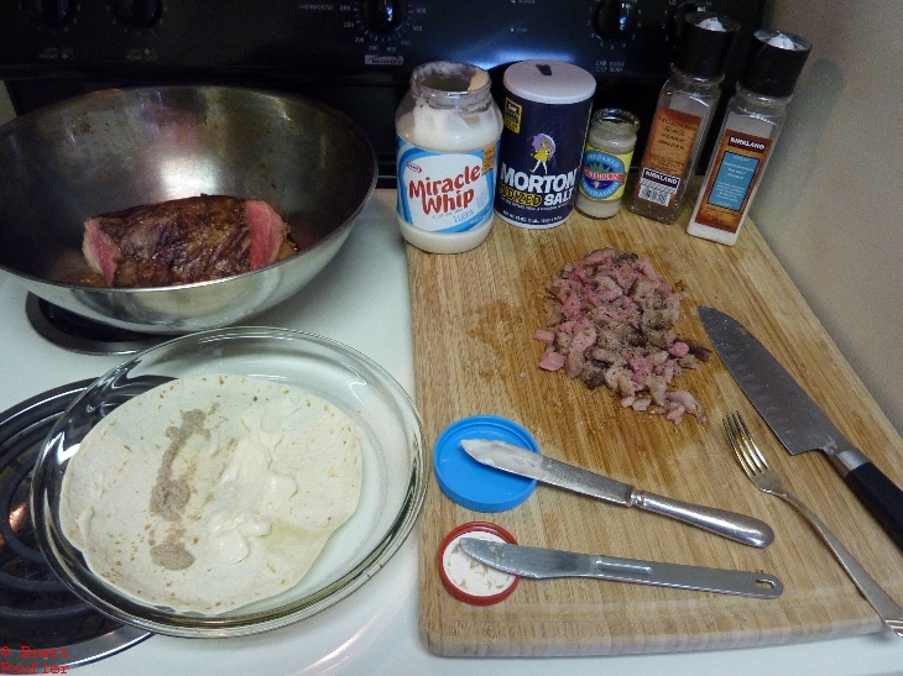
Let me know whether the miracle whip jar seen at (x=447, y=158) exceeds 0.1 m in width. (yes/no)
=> no
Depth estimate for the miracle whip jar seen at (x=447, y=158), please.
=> 0.70 m
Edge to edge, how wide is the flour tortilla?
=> 0.20 m
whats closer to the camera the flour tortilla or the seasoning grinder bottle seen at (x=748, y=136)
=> the flour tortilla
